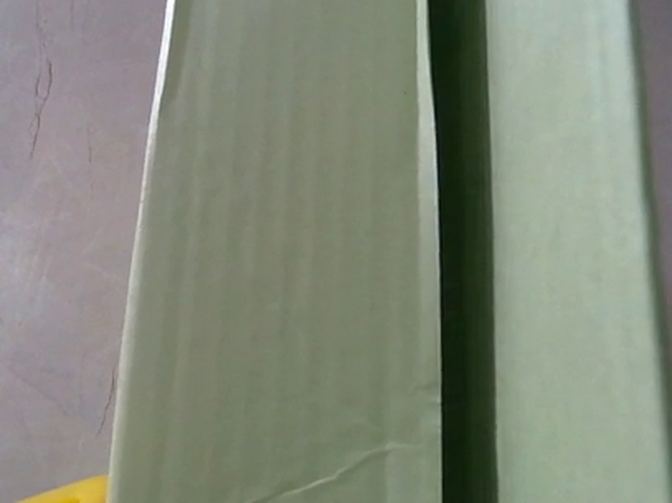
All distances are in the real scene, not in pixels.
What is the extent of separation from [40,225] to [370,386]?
142 mm

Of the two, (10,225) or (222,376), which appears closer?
(222,376)

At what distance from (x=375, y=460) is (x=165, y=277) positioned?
32 millimetres

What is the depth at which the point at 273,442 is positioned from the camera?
0.234ft

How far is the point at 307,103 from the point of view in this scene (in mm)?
82

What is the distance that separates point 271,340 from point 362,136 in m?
0.027

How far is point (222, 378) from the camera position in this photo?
73 millimetres

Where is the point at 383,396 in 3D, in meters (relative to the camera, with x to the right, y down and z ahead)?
(0.005, 0.016, 0.072)

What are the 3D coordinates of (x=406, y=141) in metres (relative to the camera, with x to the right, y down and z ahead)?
(0.009, -0.013, 0.080)

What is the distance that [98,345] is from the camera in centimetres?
17.3

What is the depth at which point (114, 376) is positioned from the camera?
0.562 ft

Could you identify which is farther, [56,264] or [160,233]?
[56,264]

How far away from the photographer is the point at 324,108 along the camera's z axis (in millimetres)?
81

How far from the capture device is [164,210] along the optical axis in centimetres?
7.8

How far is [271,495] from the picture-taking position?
7.0 centimetres

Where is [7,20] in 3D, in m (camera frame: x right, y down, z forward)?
(-0.103, -0.073, 0.198)

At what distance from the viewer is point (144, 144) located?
0.625ft

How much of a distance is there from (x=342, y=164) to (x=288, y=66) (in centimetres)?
1.5

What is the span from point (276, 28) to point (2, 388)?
0.134m

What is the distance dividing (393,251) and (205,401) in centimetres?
2.8
